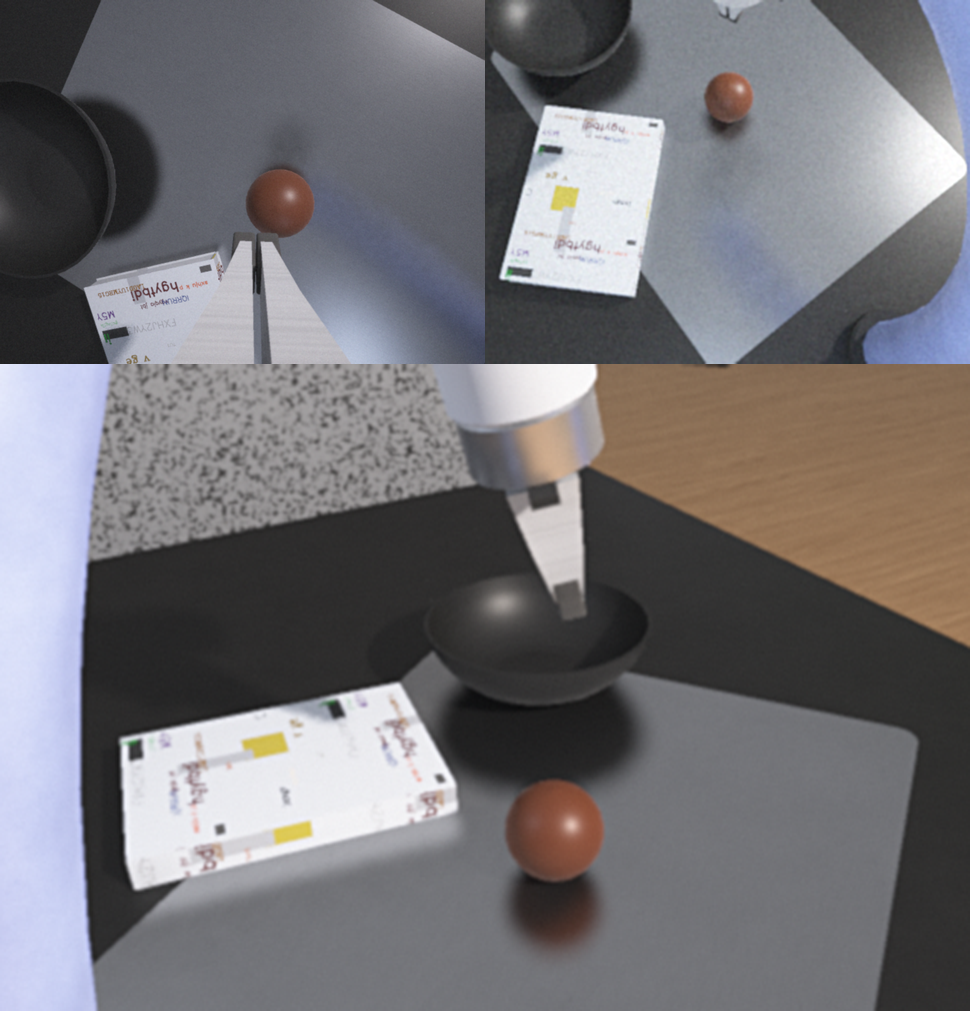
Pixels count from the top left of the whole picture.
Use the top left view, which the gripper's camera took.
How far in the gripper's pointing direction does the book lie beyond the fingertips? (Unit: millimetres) 137
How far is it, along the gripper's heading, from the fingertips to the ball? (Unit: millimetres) 113
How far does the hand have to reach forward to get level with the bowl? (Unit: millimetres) 199
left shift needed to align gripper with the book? Yes.
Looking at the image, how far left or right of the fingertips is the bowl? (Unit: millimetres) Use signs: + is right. -222
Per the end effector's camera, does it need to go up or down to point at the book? down
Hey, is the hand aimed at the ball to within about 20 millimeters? No.
